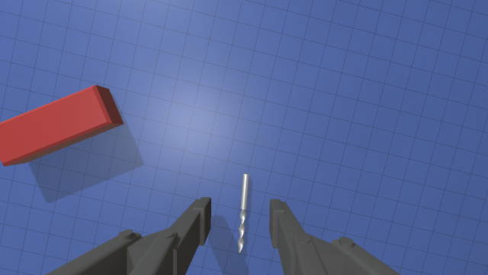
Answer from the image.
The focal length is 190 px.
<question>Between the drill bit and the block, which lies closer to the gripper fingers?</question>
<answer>the drill bit</answer>
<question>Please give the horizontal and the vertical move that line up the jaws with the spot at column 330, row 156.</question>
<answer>right by 2 inches, then up by 1 inch</answer>
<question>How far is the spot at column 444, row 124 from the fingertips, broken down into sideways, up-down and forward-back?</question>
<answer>right by 5 inches, then up by 2 inches, then forward by 1 inch</answer>
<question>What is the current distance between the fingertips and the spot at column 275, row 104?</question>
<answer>3 inches</answer>
